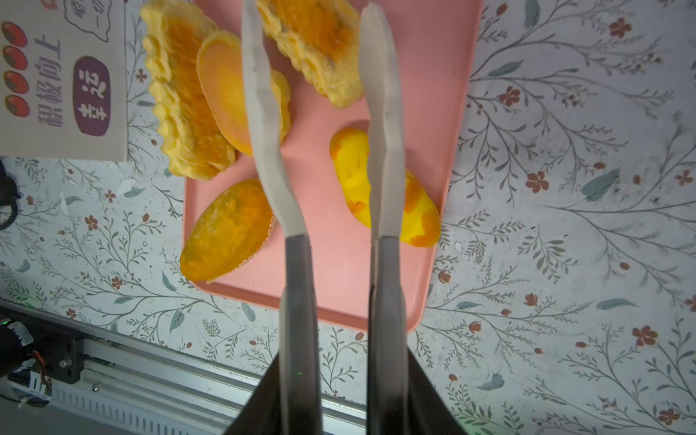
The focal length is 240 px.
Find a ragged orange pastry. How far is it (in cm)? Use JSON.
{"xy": [233, 228], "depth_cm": 21.2}
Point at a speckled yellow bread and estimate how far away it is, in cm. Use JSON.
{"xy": [313, 28], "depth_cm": 19.1}
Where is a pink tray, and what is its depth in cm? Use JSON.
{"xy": [433, 28], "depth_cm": 21.6}
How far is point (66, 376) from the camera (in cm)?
33.1
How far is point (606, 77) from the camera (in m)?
0.20
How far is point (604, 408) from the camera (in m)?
0.23
